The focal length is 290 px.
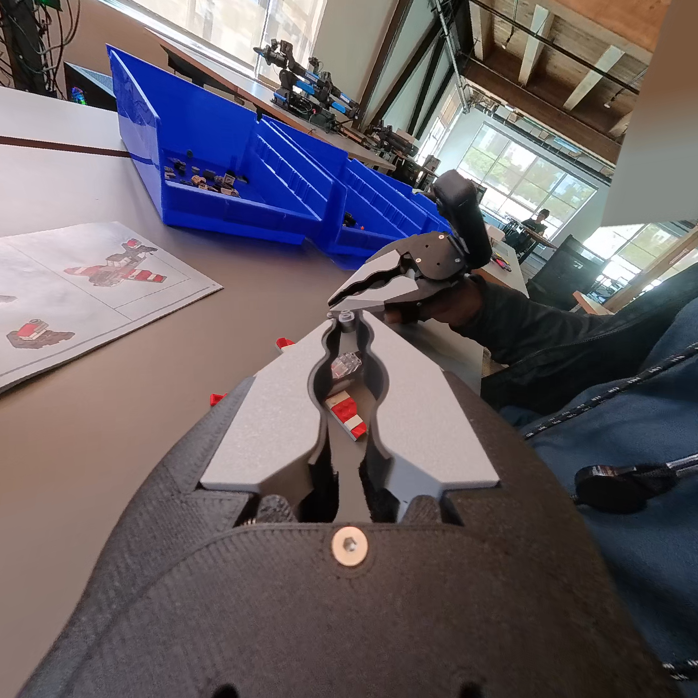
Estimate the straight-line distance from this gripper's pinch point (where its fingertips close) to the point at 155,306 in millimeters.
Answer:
182

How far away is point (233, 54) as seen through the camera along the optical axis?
279.9 cm

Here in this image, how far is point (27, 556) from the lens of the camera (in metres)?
0.119

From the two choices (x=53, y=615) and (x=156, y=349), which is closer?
(x=53, y=615)

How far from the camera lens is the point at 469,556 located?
4.9 centimetres

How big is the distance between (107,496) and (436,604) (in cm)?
16.8

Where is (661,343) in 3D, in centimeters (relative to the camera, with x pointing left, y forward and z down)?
(-25.7, 24.1, -0.5)

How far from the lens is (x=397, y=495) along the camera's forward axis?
0.238ft

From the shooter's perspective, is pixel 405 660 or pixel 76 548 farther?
pixel 76 548

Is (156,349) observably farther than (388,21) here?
No

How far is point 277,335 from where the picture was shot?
11.19 inches

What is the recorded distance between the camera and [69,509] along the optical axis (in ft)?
0.440

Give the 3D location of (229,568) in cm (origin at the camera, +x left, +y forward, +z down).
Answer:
(1.9, 4.8, 3.6)

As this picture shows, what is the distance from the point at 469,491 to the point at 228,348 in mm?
223

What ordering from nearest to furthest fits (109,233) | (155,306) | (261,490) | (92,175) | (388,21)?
(261,490) → (155,306) → (109,233) → (92,175) → (388,21)

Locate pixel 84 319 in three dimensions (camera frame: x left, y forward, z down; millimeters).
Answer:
(184, 203, -20)

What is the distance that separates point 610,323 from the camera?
29.8 cm

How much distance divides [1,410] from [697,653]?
363 millimetres

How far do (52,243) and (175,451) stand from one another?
11.31 inches

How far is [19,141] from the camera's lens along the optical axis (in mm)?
324

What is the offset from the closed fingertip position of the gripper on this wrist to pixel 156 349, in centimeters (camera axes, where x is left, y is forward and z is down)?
(14.1, 6.1, 1.7)

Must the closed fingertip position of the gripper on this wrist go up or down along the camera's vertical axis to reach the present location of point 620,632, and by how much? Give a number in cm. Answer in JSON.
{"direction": "down", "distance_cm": 5.9}

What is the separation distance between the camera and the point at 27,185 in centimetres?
27.8

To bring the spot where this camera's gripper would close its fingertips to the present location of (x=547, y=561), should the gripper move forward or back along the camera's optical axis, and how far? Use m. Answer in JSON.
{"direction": "back", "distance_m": 0.101}

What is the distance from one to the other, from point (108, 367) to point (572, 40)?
23.462 ft

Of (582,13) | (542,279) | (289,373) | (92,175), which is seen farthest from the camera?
(582,13)

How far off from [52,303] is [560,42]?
290.65 inches
